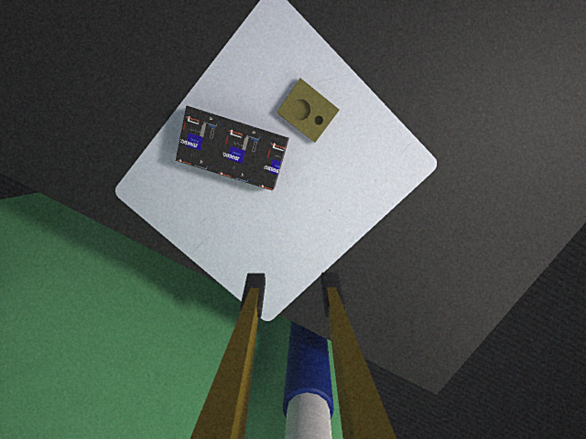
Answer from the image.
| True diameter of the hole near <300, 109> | 3 cm |
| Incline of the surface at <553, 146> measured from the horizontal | 0° |
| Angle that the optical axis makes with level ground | 75° |
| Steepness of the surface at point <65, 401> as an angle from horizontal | 90° |
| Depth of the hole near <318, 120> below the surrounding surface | 1 cm |
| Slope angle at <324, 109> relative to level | 0° |
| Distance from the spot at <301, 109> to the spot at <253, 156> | 9 cm |
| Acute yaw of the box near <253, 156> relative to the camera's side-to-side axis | 17° |
